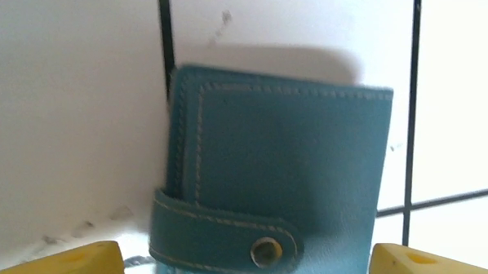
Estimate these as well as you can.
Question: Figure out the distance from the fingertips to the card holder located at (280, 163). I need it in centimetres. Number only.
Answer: 3.0

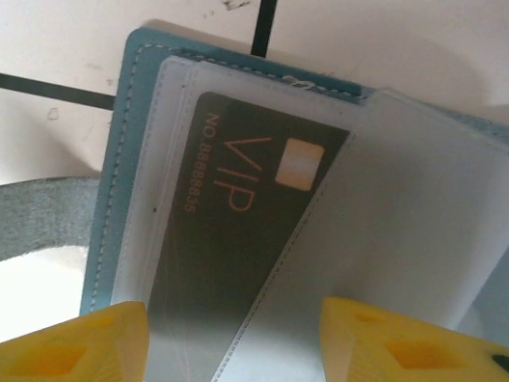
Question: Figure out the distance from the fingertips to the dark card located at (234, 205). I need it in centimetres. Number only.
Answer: 2.8

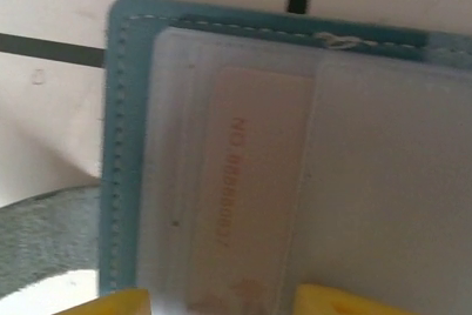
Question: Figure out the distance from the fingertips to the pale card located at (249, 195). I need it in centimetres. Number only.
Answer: 2.5

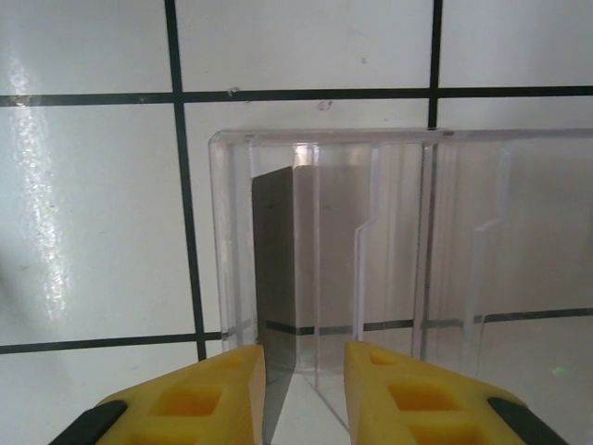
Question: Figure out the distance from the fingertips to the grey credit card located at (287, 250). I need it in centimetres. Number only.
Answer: 5.7

